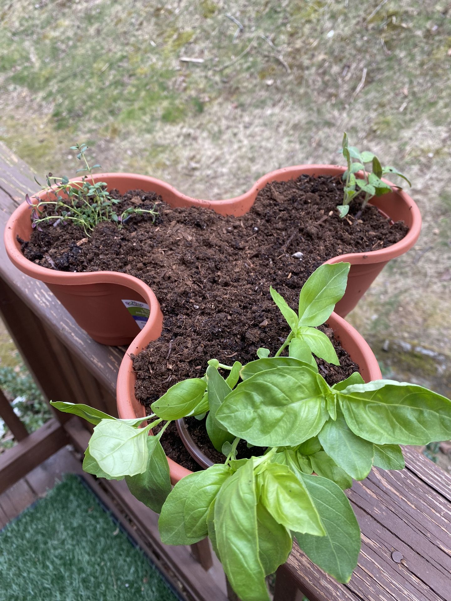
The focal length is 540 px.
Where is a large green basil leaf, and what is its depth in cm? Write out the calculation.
Position in the image: (276, 407)
Opposite edges: (218, 419), (324, 398)
Apparent size = sqrt((324 - 218)^2 + (419 - 398)^2) = 108 px
True size: about 5.4 cm
Distance = focal length * true size / apparent size = 540 * 5.4 / 108 = 27.0 cm
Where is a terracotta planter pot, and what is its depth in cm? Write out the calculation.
Position in the image: (119, 288)
Opposite edges: (17, 267), (420, 218)
Apparent size = sqrt((420 - 17)^2 + (267 - 218)^2) = 406 px
True size: about 32.9 cm
Distance = focal length * true size / apparent size = 540 * 32.9 / 406 = 43.8 cm
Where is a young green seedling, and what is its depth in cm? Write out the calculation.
Position in the image: (79, 201)
Opposite edges: (25, 196), (154, 206)
Apparent size = sqrt((154 - 25)^2 + (206 - 196)^2) = 129 px
True size: about 11.2 cm
Distance = focal length * true size / apparent size = 540 * 11.2 / 129 = 46.9 cm
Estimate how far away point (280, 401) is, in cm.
27.6
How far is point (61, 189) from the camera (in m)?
0.475
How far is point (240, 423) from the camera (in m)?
0.271
